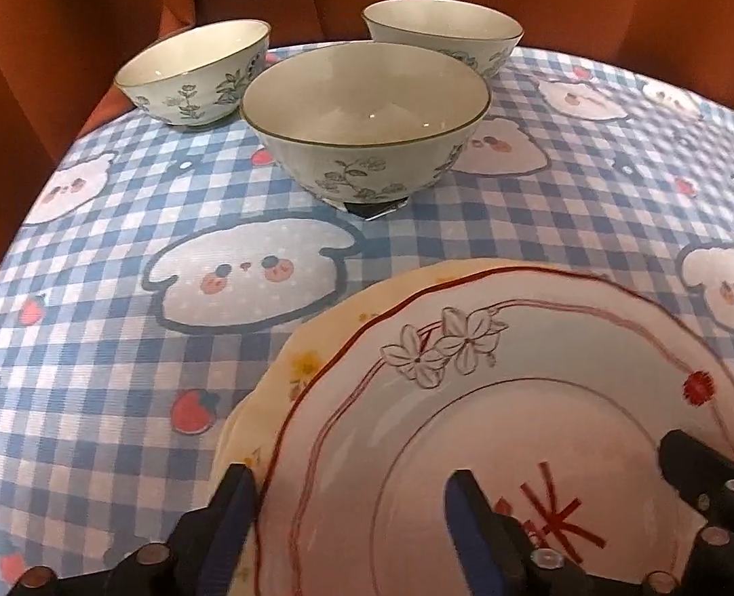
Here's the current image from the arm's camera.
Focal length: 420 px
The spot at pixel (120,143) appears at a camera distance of 32 cm.
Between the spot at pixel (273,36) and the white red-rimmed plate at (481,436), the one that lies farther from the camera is the spot at pixel (273,36).
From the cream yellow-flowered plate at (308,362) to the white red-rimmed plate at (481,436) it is 6 cm.
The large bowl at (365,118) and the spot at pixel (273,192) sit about 7 cm from each other.
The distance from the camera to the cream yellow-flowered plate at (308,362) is 14 cm.
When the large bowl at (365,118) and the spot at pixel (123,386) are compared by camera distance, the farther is the large bowl at (365,118).
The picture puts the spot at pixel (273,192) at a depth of 25 cm.
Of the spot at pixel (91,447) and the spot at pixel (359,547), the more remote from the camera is the spot at pixel (91,447).
